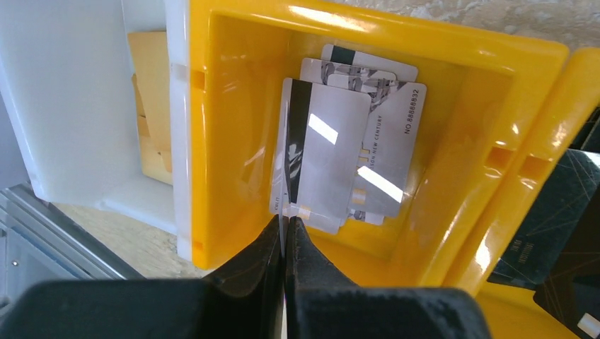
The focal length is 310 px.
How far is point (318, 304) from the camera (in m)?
0.031
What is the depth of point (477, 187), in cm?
10.3
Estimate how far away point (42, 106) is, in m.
0.179
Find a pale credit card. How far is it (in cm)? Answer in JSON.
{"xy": [396, 95], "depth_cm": 17.2}
